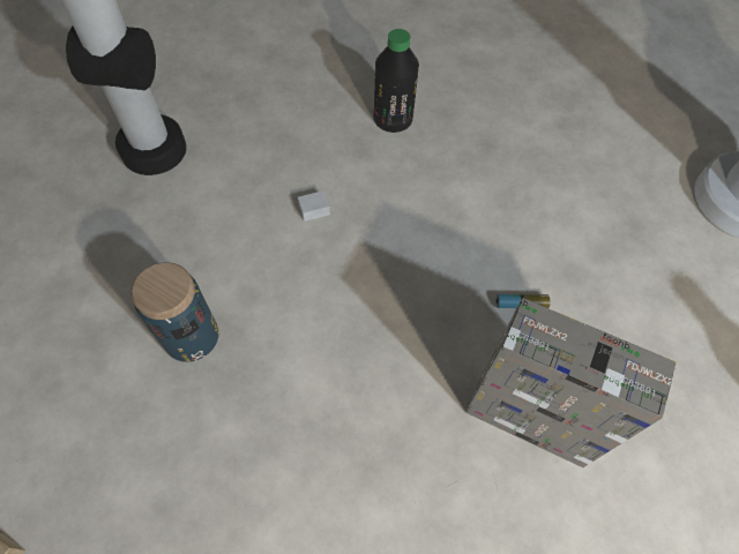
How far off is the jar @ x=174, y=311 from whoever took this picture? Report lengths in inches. Around 23.8 inches
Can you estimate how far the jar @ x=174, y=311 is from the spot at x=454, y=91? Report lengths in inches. Around 23.0 inches
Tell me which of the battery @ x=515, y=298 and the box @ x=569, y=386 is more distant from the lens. The battery
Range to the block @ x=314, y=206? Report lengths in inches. Around 31.8 inches
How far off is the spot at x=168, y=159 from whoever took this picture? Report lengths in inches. Around 33.0 inches
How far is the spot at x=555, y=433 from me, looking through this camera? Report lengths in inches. Around 24.2 inches
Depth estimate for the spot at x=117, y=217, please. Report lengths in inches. Around 32.1 inches
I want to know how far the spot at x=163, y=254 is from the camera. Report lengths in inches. Around 31.0 inches
